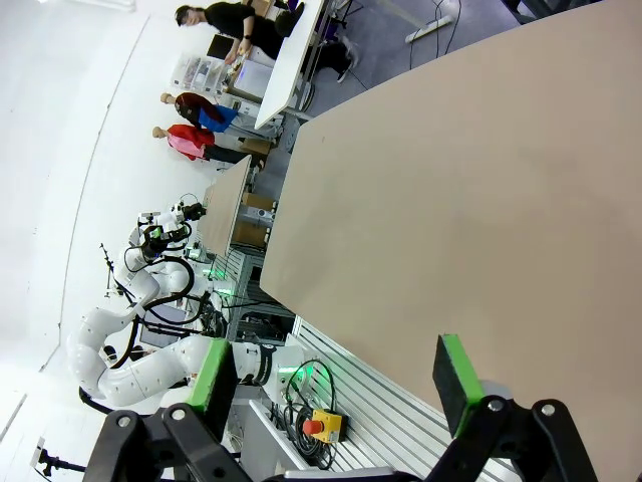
what is distance of pixel column 581, row 257 to the camera
[cm] Format: JSON
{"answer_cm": 32.5}
How much distance separates the camera from pixel column 333, row 283? [cm] Format: JSON
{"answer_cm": 79.2}
need distance pixel column 112, row 207 to pixel column 581, row 257
[cm] Format: JSON
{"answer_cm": 469.1}
